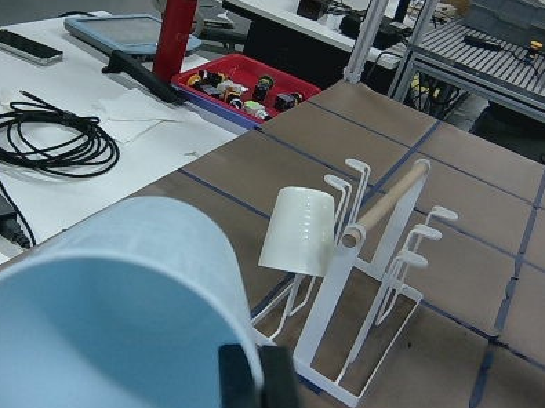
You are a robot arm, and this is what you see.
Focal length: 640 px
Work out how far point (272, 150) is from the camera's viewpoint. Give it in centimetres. About 108.4 centimeters.
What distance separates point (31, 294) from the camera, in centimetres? It's 17.9 centimeters away.
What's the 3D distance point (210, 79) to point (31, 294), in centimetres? Approximately 124.7 centimeters.
